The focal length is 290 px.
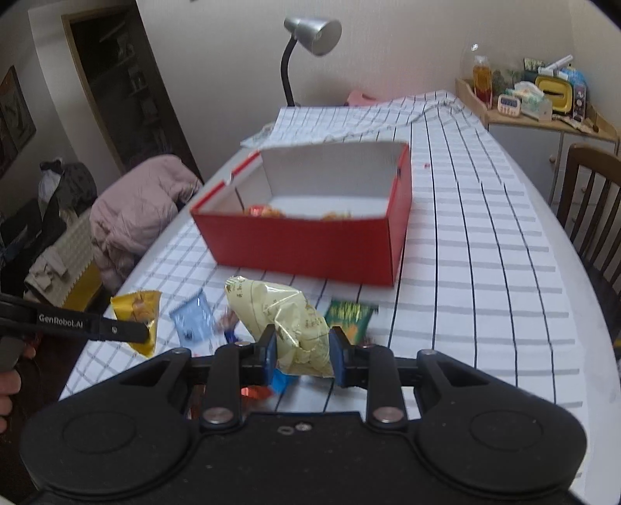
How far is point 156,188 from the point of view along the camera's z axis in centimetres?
105.6

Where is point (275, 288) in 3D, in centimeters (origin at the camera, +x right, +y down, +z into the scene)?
(-1.6, 1.3, 15.1)

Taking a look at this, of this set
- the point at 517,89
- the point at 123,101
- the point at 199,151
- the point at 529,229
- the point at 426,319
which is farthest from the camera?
the point at 123,101

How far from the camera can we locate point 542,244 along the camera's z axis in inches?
12.50

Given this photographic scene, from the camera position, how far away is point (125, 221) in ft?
3.182

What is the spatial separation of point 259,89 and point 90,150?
149.2 cm

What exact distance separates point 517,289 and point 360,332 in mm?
213

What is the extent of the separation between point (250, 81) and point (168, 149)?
2340 mm

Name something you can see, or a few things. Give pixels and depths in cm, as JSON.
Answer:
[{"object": "grey desk lamp", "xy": [307, 43], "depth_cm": 67.2}, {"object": "pale cream snack bag", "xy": [286, 323], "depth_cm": 13.9}]

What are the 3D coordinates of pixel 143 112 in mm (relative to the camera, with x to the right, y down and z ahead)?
(-1951, -1838, 2744)

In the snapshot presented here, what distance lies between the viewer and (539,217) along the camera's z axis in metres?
0.355

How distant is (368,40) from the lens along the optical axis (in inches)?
32.27

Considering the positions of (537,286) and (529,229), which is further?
(529,229)

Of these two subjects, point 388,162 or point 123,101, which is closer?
point 388,162

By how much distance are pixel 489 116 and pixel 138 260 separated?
136.8 centimetres

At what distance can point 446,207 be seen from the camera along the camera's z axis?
431 mm

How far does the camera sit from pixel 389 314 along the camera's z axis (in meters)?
0.315

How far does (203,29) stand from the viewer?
86.3cm
